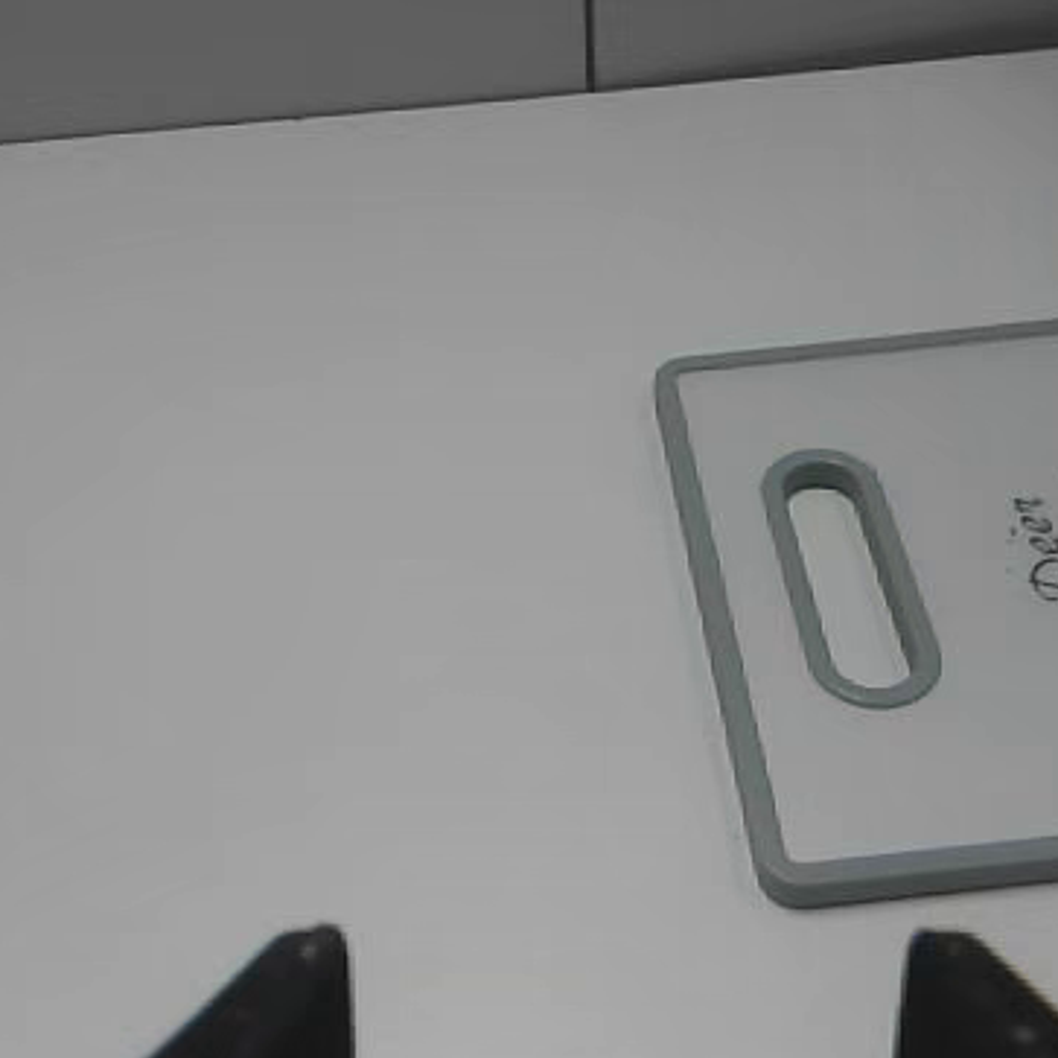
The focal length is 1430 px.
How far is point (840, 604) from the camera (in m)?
0.446
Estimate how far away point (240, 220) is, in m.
0.596
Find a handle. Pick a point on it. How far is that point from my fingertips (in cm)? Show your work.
Where the fingertips would meet: at (620, 1041), depth ≈ 12.0 cm
Handle: at (797, 473), depth ≈ 47.7 cm
Forward = object depth - fingertip depth = 47.7 - 12.0 = 35.7 cm
Right of the fingertips ≈ 6.5 cm
Down from the fingertips ≈ -9.3 cm
Distance = √(forward² + right² + down²) = √(35.7² + 6.5² + (-9.3)²) = 37.5 cm
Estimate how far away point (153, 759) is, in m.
0.419
